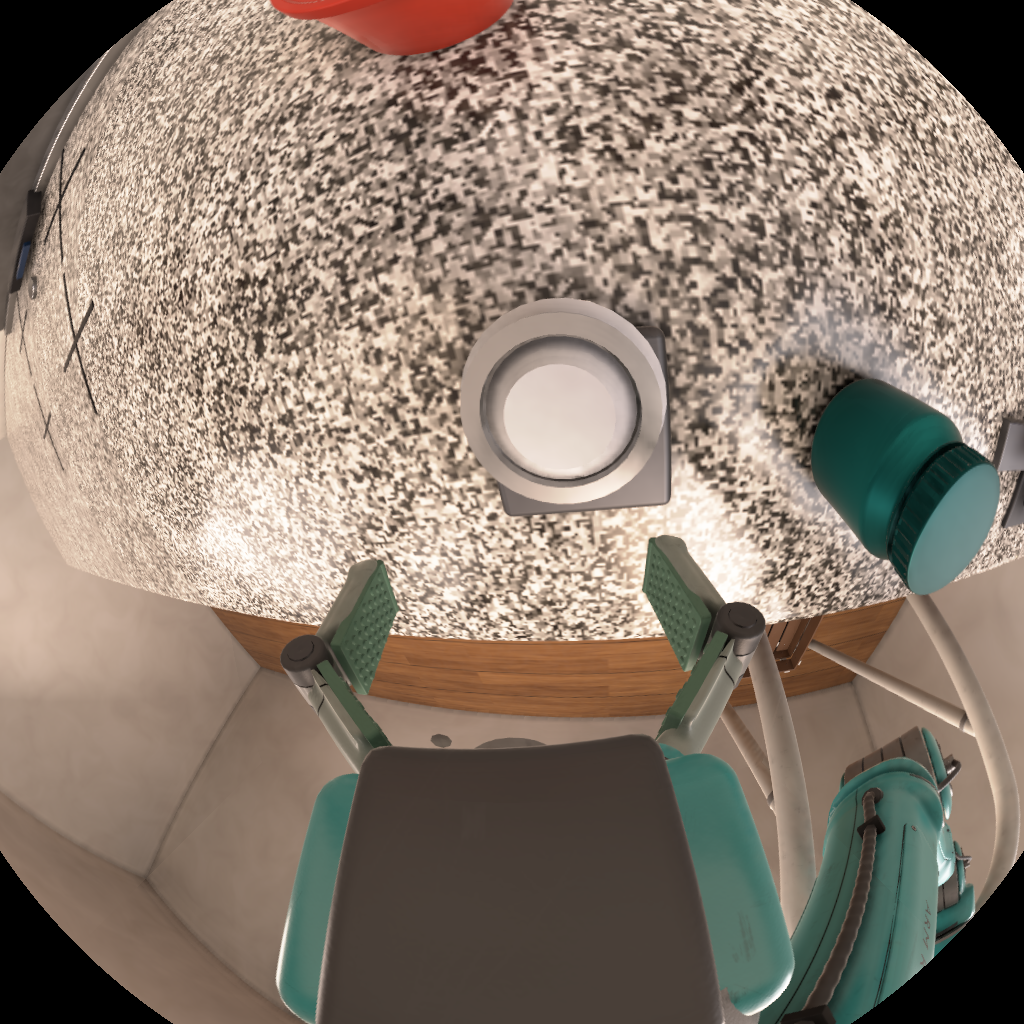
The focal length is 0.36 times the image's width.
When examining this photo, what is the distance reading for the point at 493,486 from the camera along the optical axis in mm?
208

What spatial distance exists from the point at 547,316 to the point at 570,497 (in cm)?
5.7

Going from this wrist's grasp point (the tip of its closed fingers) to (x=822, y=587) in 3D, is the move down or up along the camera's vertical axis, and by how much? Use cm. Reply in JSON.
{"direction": "down", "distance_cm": 3.2}

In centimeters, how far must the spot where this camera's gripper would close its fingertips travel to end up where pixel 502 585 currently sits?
11.9

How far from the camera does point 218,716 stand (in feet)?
7.592

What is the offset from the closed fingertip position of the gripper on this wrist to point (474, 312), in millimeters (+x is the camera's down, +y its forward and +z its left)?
(-117, 22, 20)

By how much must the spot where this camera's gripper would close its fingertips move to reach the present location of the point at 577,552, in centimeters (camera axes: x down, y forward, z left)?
(0.1, 8.8, -3.8)

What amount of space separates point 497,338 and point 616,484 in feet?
0.186

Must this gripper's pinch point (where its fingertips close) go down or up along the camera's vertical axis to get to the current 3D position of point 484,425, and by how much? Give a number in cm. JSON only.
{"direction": "up", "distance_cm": 5.0}

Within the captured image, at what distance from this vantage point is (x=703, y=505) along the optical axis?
189 millimetres

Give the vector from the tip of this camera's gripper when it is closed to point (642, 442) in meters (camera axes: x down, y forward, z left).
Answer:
(-0.044, -0.031, -0.037)

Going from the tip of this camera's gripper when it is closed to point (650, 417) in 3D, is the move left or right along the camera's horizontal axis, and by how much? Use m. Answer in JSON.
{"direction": "right", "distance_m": 0.038}

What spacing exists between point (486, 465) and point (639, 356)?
0.058 metres

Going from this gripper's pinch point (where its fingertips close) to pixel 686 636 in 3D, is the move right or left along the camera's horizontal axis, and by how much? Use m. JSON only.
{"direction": "right", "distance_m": 0.050}

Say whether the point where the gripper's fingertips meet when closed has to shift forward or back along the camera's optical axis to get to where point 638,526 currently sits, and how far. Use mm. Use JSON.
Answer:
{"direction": "forward", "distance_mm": 70}

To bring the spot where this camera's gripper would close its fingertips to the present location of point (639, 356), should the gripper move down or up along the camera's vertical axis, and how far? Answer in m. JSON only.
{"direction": "up", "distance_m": 0.066}

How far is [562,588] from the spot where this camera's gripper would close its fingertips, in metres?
0.115

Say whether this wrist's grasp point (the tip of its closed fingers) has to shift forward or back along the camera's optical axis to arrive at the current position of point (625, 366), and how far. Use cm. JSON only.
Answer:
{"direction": "back", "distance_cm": 3.8}

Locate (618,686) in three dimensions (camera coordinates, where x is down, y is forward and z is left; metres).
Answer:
(0.989, 1.881, -0.604)

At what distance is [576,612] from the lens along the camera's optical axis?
0.828ft
